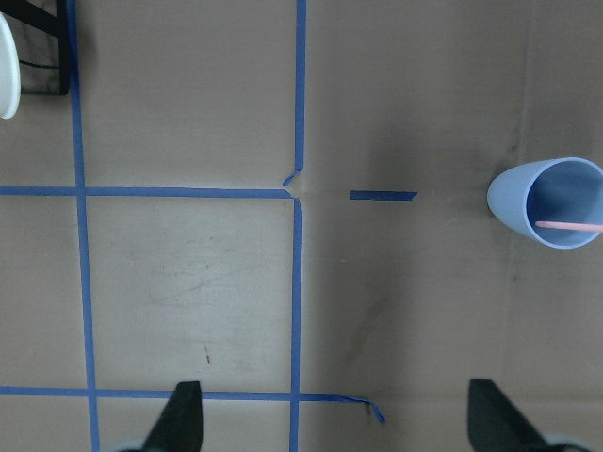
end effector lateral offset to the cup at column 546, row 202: Right: 24.5 centimetres
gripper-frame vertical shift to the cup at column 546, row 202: Up: 5.2 centimetres
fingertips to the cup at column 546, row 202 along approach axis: 30.7 centimetres
